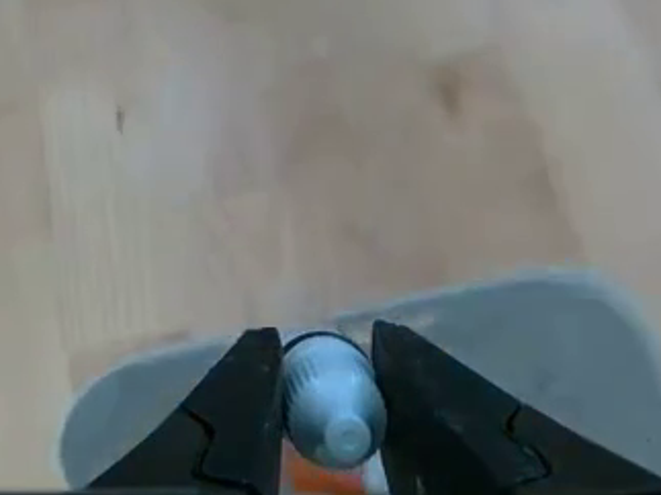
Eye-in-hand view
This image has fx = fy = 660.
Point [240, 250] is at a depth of 242 mm.
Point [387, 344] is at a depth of 99 mm.
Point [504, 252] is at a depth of 235 mm.
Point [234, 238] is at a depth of 244 mm.
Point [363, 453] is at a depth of 89 mm.
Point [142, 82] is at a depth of 265 mm.
